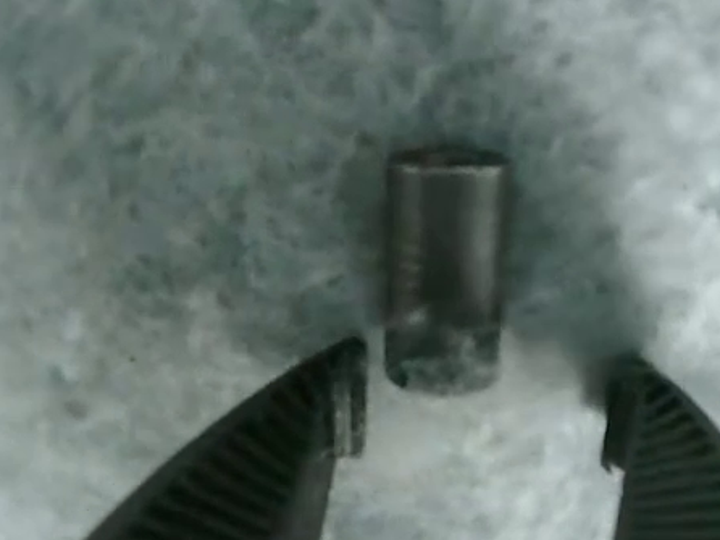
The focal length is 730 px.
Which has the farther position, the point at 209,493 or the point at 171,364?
the point at 171,364

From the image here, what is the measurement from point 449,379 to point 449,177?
3.1cm

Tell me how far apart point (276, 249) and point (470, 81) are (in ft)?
0.134

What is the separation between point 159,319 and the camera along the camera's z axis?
12.5 cm

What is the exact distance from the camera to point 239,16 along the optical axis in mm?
108

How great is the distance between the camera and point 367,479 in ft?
0.422

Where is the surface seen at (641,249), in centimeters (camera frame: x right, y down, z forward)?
(4.3, -0.3, 11.0)

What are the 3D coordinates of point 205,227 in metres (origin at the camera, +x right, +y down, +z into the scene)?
(-0.025, -0.007, 0.119)

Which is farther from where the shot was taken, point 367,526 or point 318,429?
point 367,526

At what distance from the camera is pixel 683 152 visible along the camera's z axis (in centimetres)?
10.5

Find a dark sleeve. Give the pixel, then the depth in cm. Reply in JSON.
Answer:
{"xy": [444, 262], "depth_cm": 10.4}

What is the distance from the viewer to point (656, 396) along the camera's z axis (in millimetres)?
107

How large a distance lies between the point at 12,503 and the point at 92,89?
0.077 meters

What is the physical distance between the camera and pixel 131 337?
0.417 feet

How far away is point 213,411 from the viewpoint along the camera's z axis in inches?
5.08

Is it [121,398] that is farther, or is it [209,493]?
[121,398]

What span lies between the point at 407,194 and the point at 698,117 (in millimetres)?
44

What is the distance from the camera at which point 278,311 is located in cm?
12.2
